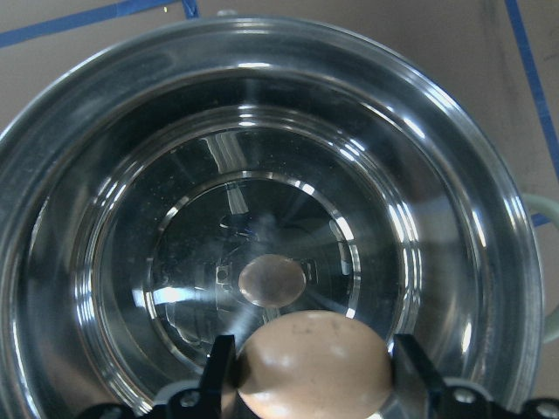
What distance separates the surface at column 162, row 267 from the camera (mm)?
About 255 millimetres.
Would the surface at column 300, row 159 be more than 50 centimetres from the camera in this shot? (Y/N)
N.
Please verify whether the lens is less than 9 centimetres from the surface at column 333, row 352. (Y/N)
N.
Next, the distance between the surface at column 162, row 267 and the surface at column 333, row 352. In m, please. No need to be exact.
About 0.15 metres.
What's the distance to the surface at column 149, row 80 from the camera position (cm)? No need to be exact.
About 16 centimetres.
